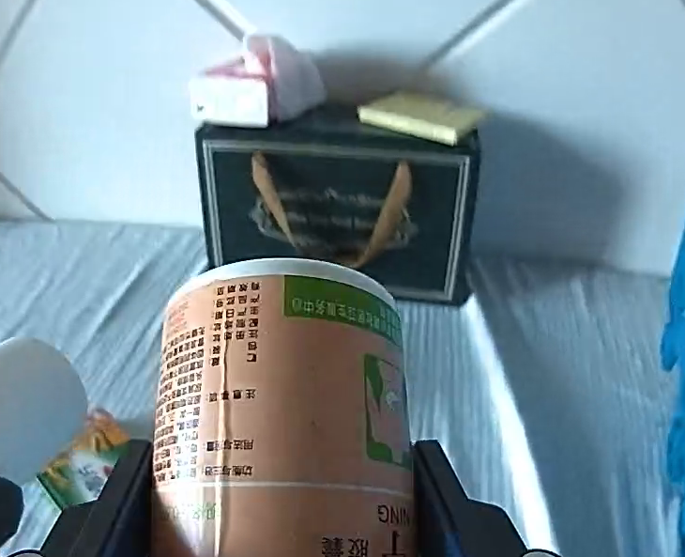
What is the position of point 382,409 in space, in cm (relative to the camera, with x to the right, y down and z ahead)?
(0.7, 2.4, 10.4)

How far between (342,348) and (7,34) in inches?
30.68

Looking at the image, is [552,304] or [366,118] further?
[552,304]

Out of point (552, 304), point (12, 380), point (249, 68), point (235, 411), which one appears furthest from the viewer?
point (552, 304)

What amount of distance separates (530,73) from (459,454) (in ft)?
1.350

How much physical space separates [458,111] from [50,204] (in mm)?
591

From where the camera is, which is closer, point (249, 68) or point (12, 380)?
point (12, 380)

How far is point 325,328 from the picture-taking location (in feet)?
0.340

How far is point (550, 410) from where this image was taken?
1.596ft

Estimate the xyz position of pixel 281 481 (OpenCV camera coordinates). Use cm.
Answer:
(-1.0, 3.3, 8.9)

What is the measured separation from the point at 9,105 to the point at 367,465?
81.4cm

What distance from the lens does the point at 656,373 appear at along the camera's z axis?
20.73 inches

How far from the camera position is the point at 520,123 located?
625 millimetres

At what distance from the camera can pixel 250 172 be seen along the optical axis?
55.9cm

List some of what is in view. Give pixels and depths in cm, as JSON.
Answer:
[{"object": "orange-labelled bottle", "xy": [281, 441], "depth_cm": 9.2}]

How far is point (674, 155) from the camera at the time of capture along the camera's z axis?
605 mm

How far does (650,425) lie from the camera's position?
0.465 meters

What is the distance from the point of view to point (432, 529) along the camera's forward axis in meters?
0.094
